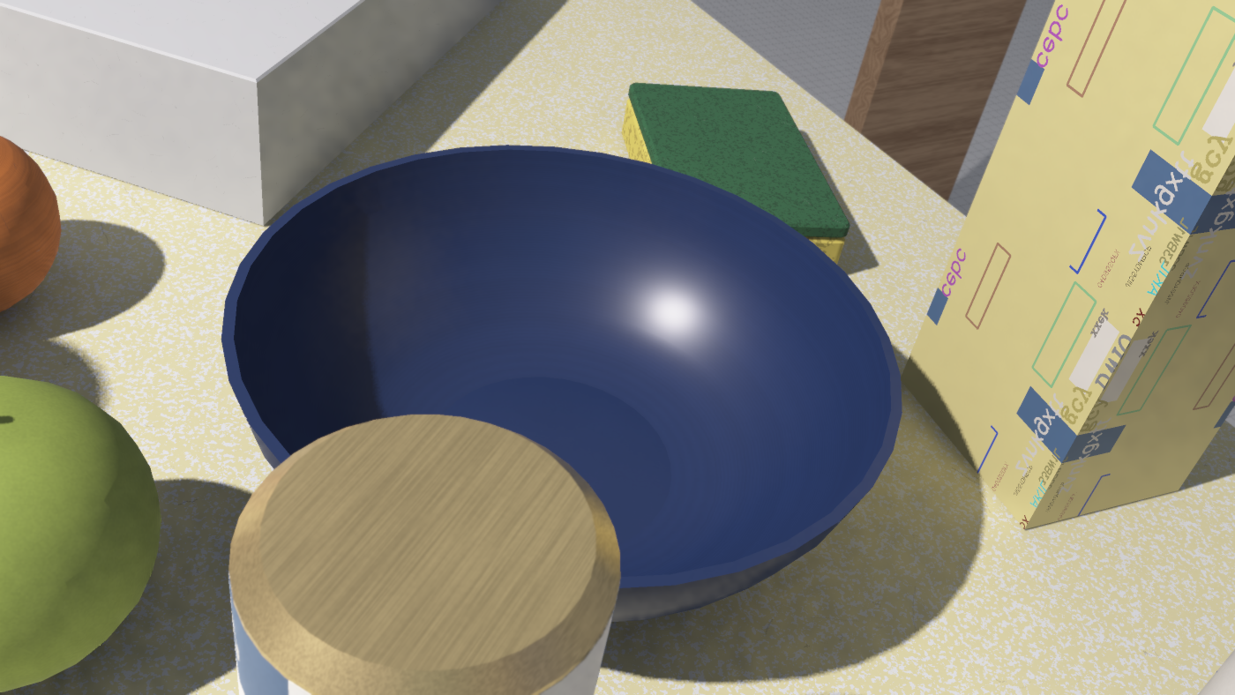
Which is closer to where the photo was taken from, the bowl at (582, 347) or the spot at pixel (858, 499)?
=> The spot at pixel (858, 499).
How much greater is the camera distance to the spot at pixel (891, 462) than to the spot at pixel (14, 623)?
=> 0.141 meters.
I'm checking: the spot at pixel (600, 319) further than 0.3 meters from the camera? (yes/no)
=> Yes.
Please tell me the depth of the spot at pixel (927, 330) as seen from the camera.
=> 0.397 meters.
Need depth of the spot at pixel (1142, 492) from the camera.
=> 0.383 meters.
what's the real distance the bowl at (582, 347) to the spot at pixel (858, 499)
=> 0.134 meters.
